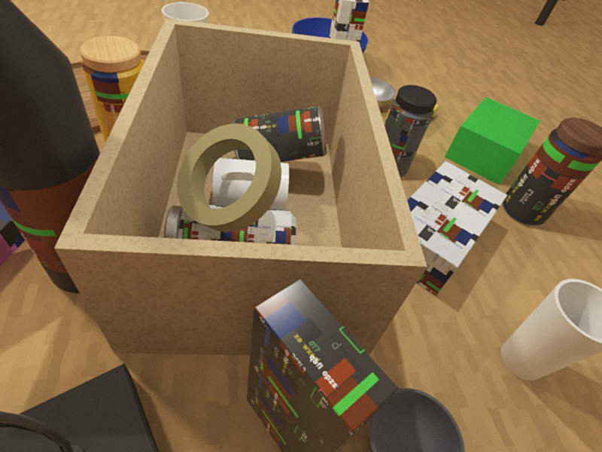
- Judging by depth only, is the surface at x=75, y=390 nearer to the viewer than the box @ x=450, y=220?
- yes
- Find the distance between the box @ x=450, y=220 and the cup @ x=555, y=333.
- about 171 mm
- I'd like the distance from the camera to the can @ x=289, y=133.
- about 495 mm
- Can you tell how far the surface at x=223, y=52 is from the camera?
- about 526 mm
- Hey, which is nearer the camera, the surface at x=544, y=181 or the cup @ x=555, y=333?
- the cup @ x=555, y=333
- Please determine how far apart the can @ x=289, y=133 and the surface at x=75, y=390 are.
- about 355 mm
